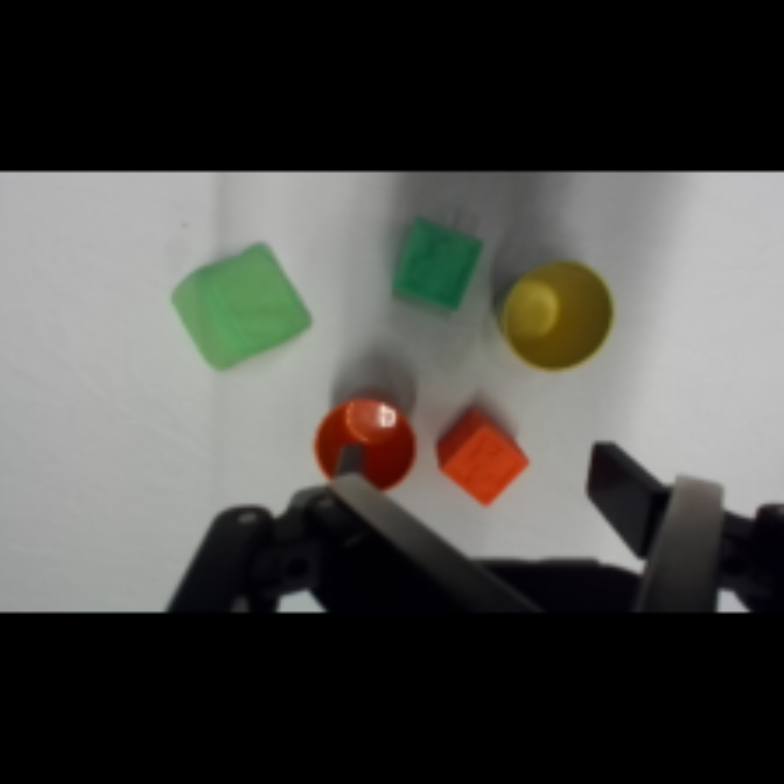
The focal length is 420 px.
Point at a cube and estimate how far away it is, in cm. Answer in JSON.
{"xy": [477, 456], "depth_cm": 36.3}
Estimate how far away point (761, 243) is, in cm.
36.6
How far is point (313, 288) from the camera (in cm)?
38.1
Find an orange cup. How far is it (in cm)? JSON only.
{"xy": [386, 439], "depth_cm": 40.7}
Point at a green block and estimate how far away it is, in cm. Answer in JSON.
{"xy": [243, 306], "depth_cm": 34.8}
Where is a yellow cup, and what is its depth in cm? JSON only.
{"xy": [558, 316], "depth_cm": 37.8}
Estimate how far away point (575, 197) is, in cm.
36.0
